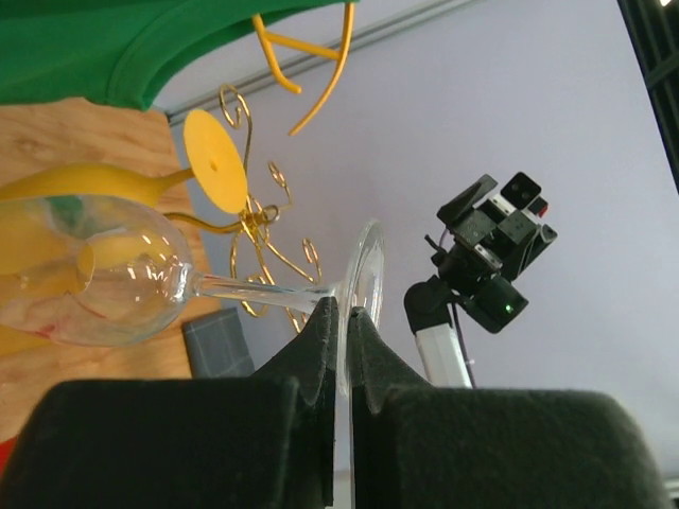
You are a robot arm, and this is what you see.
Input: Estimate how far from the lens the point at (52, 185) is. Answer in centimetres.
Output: Close to 27.7 cm.
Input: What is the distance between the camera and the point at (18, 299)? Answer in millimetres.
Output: That's 146 mm.
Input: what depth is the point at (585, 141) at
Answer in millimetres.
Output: That's 783 mm.
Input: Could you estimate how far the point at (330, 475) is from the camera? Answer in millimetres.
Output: Approximately 68 mm.
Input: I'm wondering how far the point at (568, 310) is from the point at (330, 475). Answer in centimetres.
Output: Looks like 85.9 cm.
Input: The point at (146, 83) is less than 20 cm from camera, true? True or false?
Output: false
